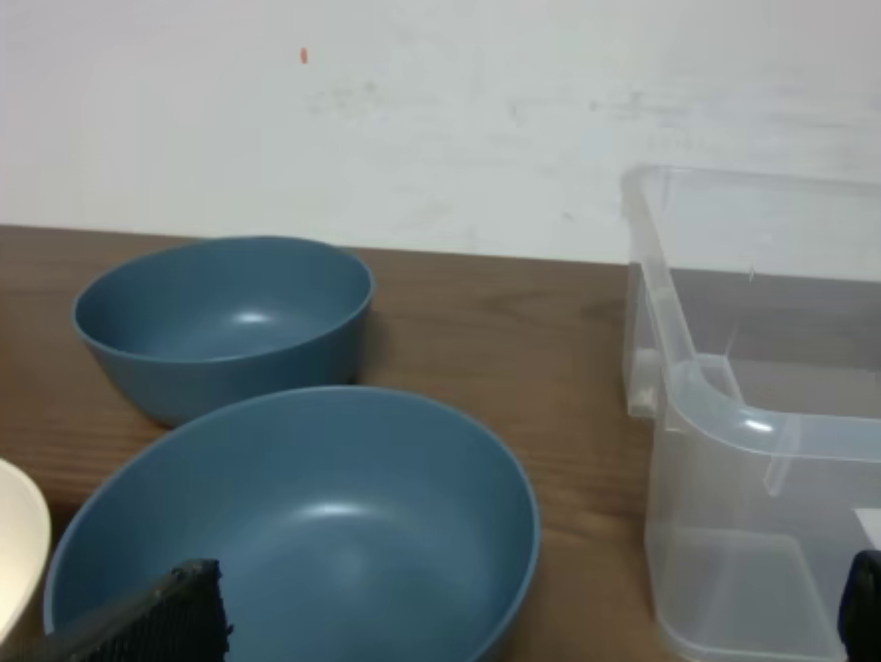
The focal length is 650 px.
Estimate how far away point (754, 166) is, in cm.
56.0
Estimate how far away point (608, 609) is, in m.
0.290
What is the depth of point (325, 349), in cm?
36.2
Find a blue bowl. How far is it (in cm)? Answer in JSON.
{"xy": [222, 322], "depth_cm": 46.1}
